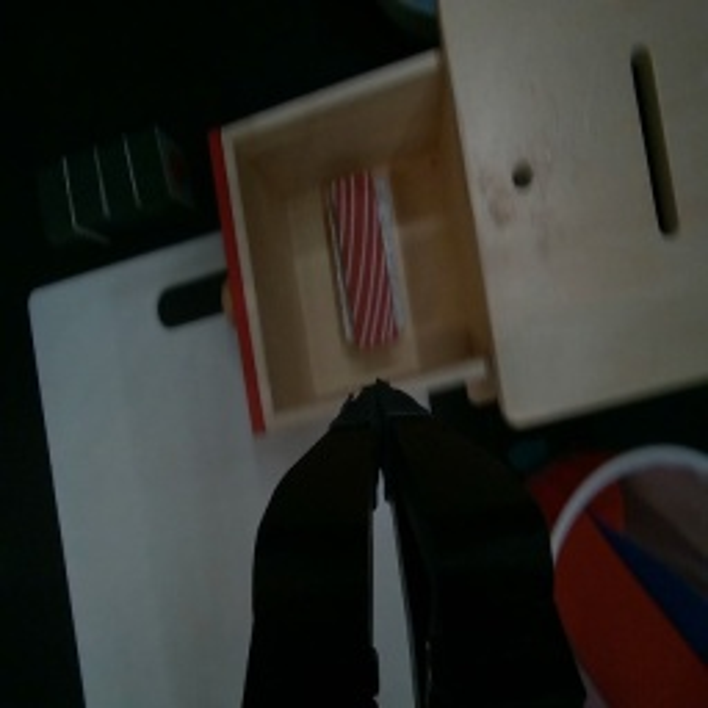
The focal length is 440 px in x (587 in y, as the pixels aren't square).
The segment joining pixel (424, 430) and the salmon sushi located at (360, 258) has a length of 20.7cm.
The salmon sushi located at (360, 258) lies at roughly 30.3cm from the camera.
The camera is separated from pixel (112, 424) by 34.0cm.
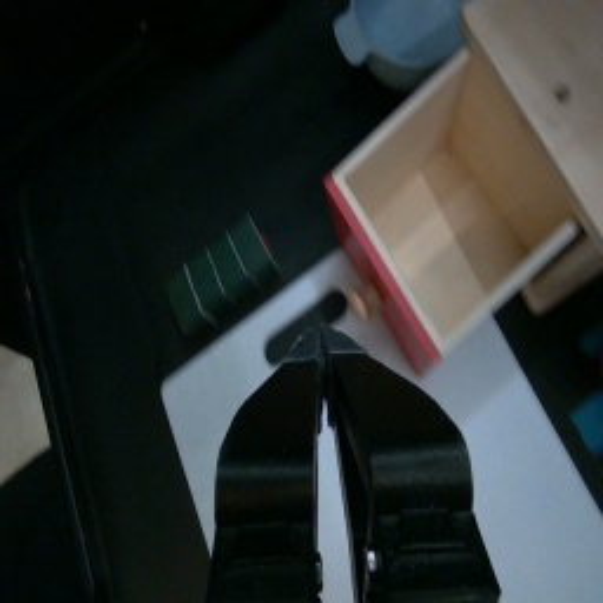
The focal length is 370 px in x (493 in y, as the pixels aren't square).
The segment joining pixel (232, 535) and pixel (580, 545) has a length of 29.1cm.
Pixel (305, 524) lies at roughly 7.1cm from the camera.
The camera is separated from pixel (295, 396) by 9.3cm.
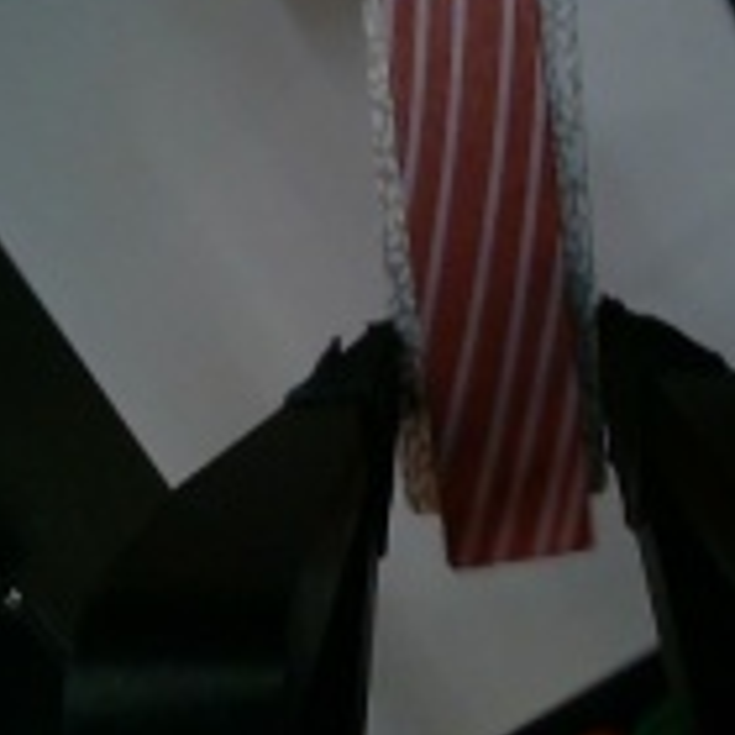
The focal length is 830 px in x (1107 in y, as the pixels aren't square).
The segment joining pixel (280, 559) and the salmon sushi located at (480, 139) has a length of 6.4cm.
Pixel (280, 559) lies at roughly 8.3cm from the camera.
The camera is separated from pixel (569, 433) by 13.2cm.
